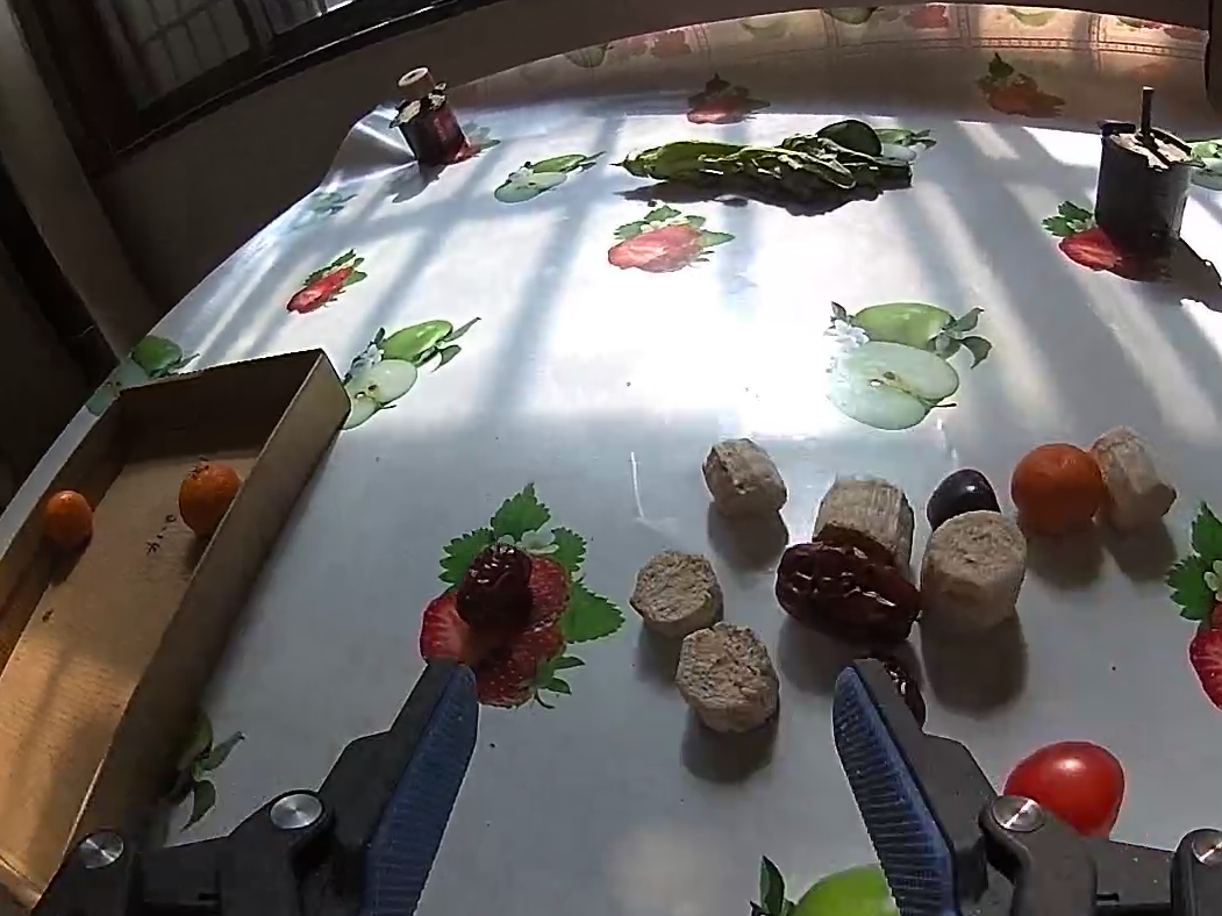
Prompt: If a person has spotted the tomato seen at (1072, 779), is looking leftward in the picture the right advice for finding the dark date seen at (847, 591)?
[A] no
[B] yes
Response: B

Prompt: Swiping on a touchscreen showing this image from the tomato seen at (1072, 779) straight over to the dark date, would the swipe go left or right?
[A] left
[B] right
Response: A

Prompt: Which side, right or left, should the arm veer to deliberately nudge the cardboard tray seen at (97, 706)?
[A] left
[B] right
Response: A

